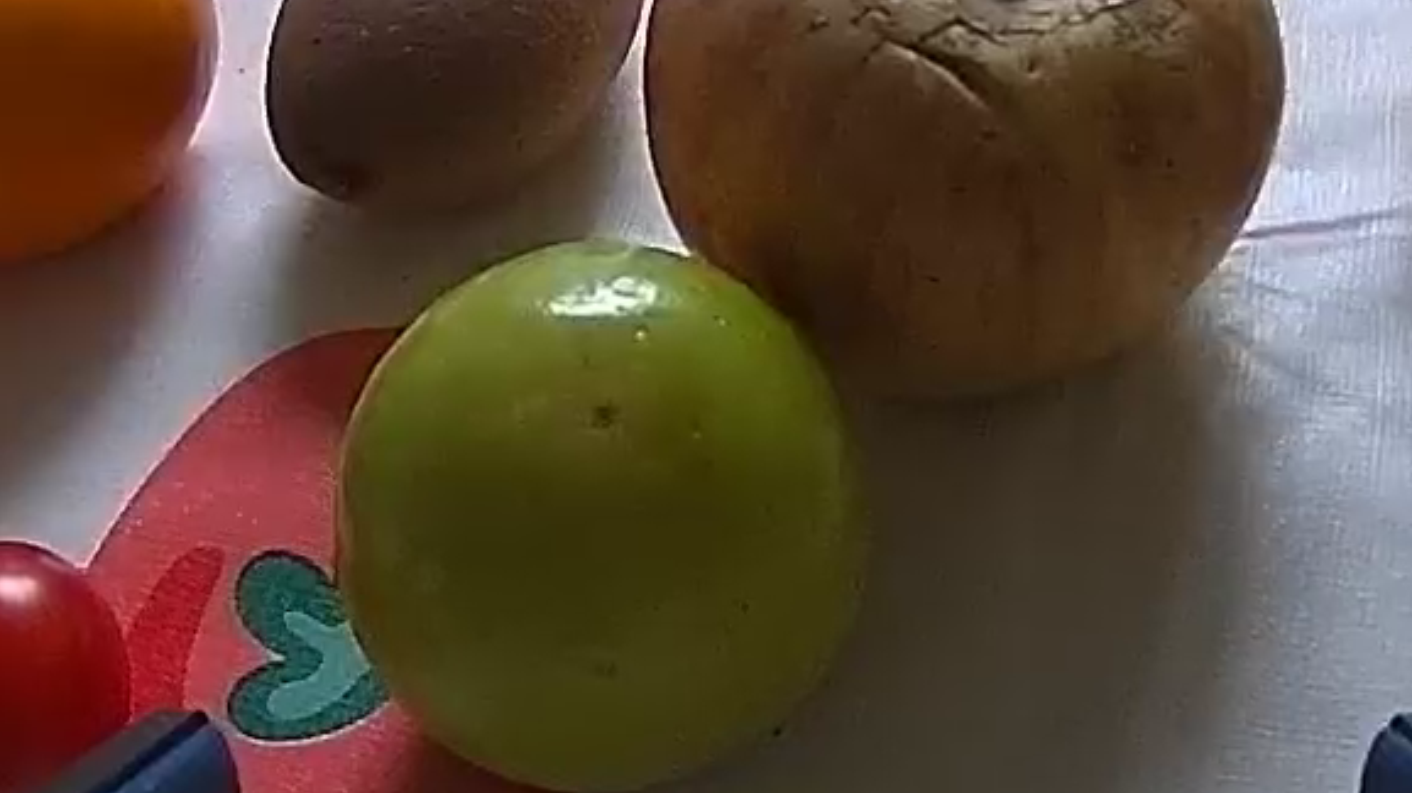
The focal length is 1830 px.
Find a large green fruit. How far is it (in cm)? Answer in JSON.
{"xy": [598, 515], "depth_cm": 16.2}
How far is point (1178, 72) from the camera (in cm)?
17.9
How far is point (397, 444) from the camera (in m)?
0.17
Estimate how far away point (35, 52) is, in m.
0.23
